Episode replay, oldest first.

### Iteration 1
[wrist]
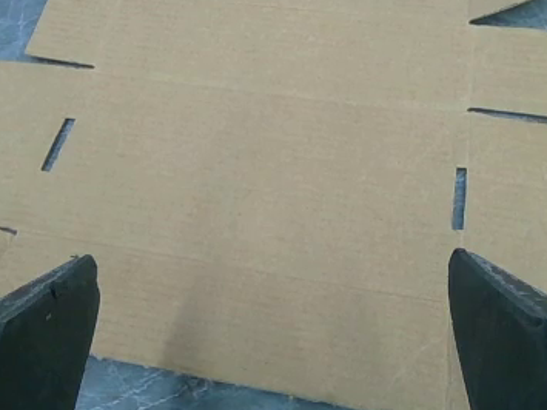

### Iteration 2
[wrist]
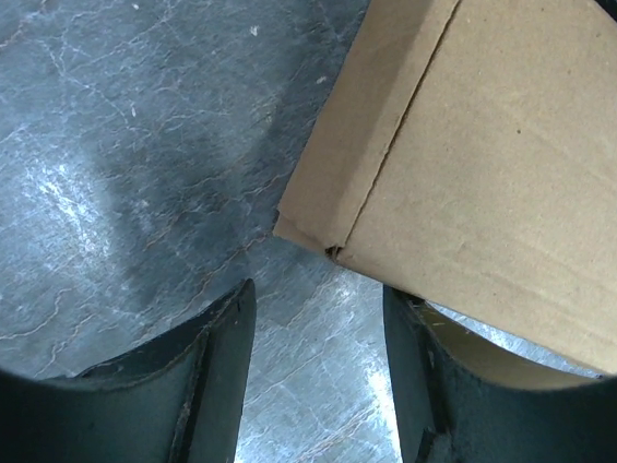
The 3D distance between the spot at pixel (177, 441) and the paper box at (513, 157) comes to 109 millimetres.
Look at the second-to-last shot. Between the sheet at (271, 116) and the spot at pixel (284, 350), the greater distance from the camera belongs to the sheet at (271, 116).
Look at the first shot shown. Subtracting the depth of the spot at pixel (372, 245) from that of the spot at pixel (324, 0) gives 74 millimetres.
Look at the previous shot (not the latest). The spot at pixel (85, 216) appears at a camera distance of 249 millimetres.
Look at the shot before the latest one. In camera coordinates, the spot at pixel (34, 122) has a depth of 278 millimetres.
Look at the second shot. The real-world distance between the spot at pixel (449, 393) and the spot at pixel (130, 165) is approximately 109 millimetres.
